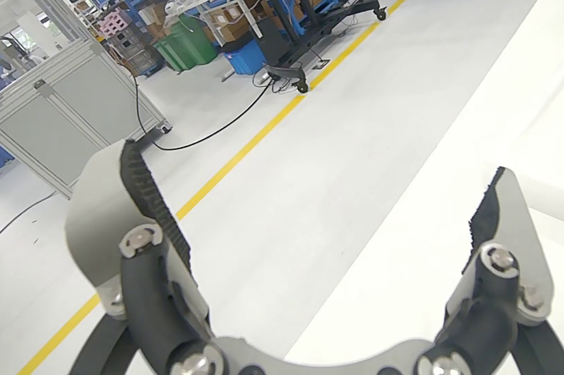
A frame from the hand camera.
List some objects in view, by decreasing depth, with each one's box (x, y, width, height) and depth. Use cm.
cardboard box: [138, 3, 29, 22]; 448.1 cm
green plastic bin: [153, 14, 64, 59]; 414.8 cm
cardboard box: [216, 17, 34, 25]; 295.0 cm
blue plastic bin: [224, 40, 41, 35]; 291.4 cm
cardboard box: [204, 3, 43, 24]; 278.5 cm

